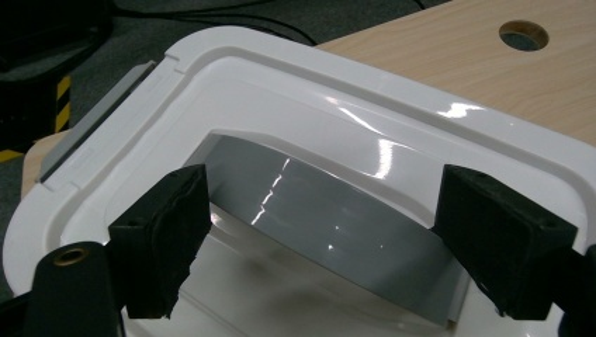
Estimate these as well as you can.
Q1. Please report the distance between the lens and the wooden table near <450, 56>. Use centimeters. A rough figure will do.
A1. It's roughly 33 centimeters from the lens.

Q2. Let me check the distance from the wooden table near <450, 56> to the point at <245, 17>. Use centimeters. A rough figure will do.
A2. Straight line: 125 centimeters.

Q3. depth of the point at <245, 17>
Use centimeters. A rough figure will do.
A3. That's 137 centimeters.

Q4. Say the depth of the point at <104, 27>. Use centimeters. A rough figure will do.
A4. The depth is 136 centimeters.

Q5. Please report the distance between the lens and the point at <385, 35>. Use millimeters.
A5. Depth: 352 millimeters.

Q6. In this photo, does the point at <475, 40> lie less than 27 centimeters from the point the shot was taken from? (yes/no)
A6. No.

